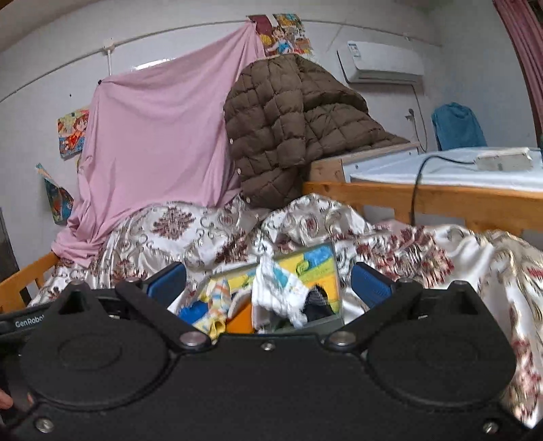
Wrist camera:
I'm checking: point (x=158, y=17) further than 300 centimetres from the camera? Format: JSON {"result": false}
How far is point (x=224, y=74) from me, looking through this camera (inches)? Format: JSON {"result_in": 50.9}
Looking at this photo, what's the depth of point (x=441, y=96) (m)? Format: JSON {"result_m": 2.125}
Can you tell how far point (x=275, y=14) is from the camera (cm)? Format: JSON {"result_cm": 145.6}
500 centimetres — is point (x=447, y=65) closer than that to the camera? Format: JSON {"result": true}
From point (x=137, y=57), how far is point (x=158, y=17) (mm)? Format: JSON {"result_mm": 356}
